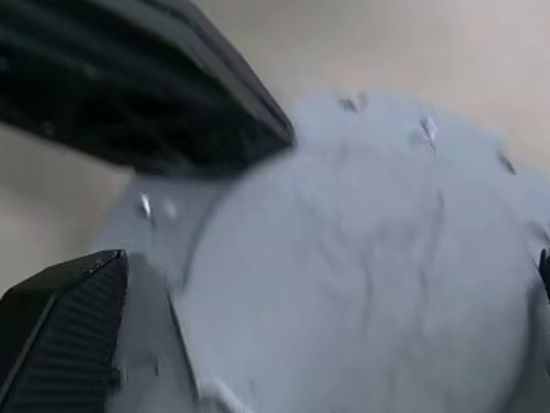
the spot at pixel (84, 278) depth:
8.2cm
Distance (the spot at pixel (18, 51), the lid at (372, 327)):
6.4cm
the lid at (372, 327) z distance from camera:
9.2cm
the spot at pixel (178, 145) observed depth:
10.6cm
the spot at pixel (18, 51) camera range:
8.6cm
